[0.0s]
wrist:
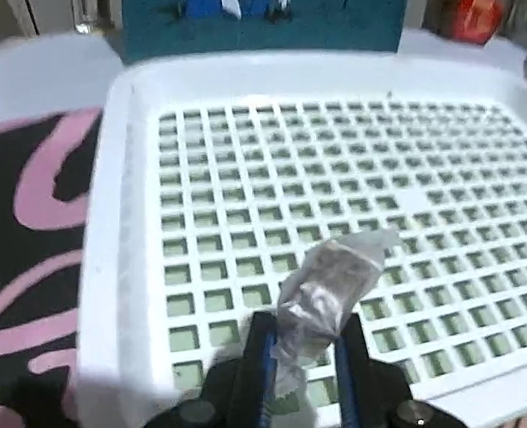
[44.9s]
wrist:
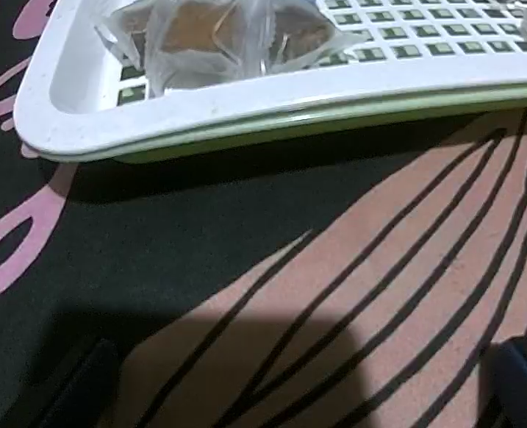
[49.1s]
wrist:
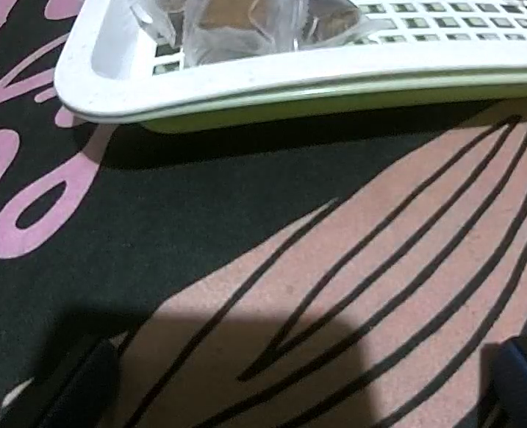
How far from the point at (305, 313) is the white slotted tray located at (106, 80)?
93 mm
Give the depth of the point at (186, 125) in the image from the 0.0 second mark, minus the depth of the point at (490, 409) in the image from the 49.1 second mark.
172 mm
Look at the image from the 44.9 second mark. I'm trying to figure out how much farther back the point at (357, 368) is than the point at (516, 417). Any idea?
24 mm
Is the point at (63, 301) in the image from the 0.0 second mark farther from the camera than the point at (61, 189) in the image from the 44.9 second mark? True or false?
True
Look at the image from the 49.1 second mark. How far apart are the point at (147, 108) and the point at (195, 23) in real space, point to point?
44 mm
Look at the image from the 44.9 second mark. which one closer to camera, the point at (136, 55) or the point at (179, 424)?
The point at (179, 424)
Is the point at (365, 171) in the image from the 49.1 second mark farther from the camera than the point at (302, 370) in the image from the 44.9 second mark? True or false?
True
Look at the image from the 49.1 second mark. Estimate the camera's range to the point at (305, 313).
121 mm
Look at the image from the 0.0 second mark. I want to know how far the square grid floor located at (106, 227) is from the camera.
174 mm
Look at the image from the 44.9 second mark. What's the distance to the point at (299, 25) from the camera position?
153 mm
